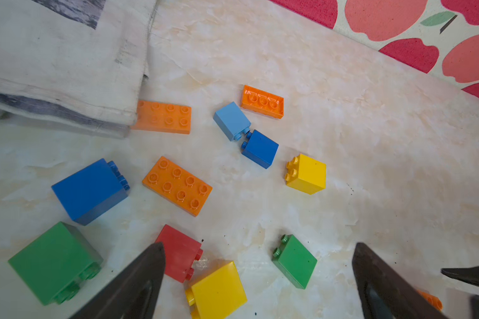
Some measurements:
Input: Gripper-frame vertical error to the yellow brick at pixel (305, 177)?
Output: Down: 7.4 centimeters.
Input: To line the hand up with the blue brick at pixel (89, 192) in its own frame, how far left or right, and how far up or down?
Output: Left: 13.9 centimeters / down: 3.2 centimeters.
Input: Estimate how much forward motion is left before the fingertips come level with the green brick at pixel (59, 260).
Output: Approximately 3.3 centimeters.
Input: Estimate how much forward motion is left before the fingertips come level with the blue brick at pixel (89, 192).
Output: Approximately 7.1 centimeters.
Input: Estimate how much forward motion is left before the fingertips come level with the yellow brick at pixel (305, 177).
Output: Approximately 14.4 centimeters.
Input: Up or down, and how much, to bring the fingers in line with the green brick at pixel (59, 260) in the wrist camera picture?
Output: Down: 5.7 centimeters.
